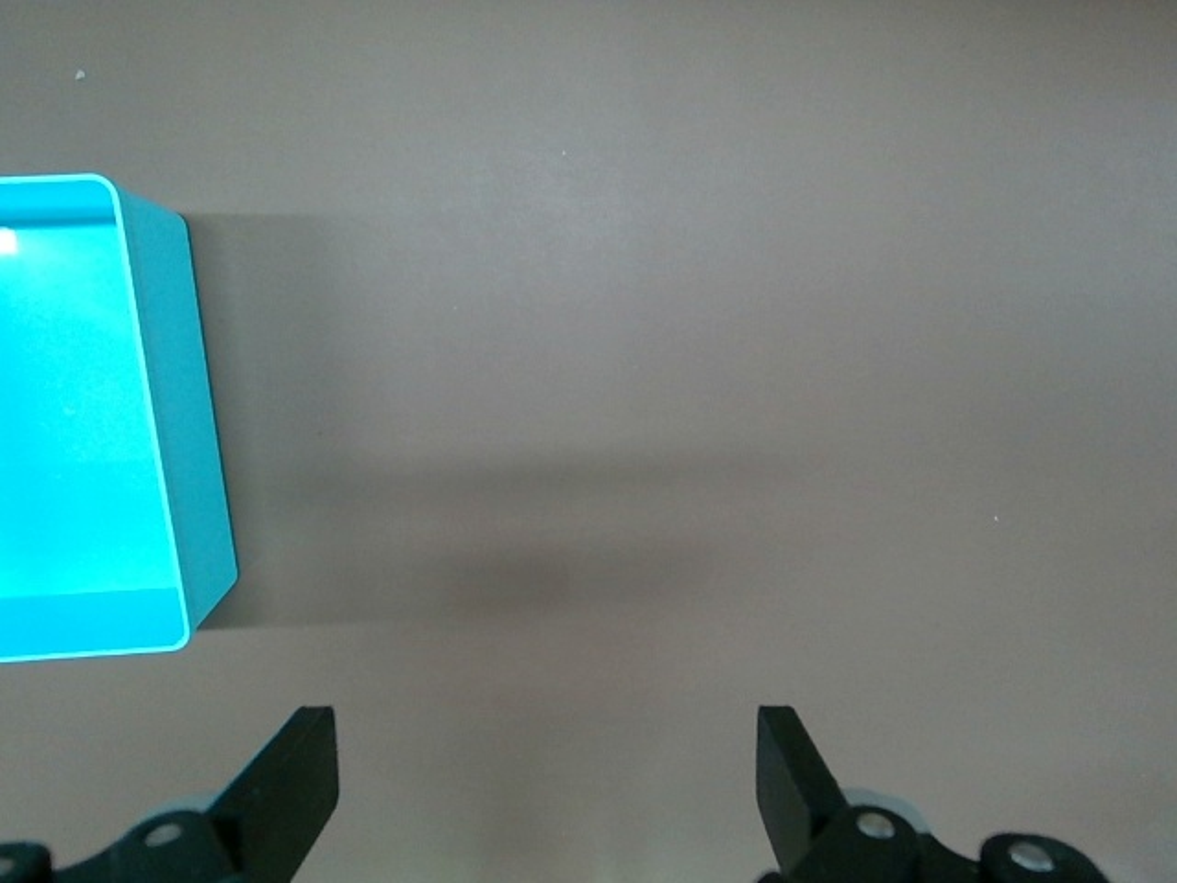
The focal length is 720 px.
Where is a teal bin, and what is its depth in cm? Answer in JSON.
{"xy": [116, 538], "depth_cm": 58.9}
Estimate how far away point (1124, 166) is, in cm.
57.0
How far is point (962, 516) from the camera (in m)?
0.626
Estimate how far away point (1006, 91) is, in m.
0.554
